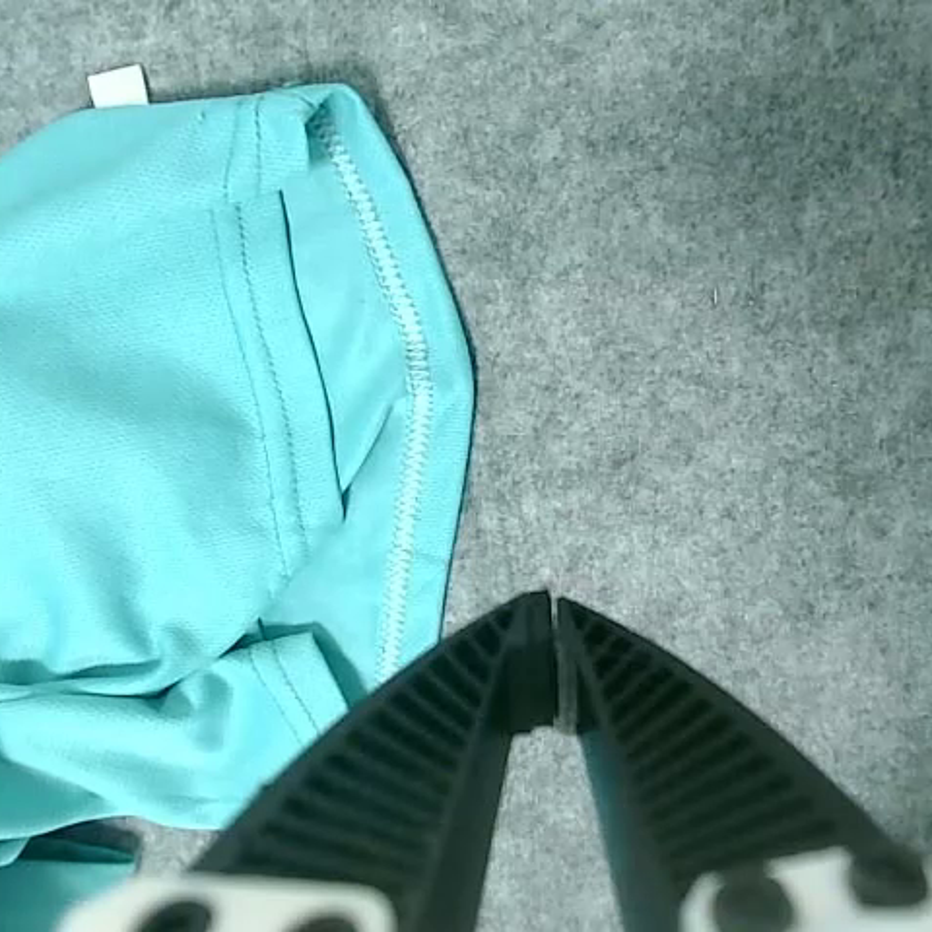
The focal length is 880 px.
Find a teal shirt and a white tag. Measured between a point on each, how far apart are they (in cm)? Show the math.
Teal shirt: at (230, 387), depth ≈ 19.8 cm
White tag: at (123, 86), depth ≈ 18.3 cm
Gap across the image ≈ 6.3 cm
Depth gap = 19.8 − 18.3 = 1.5 cm
Total distance = √(gap across the image² + depth gap²) = √(6.3² + 1.5²) = 6.5 cm
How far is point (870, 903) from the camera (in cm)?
7.1
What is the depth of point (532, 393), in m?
0.209
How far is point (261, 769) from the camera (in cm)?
21.7
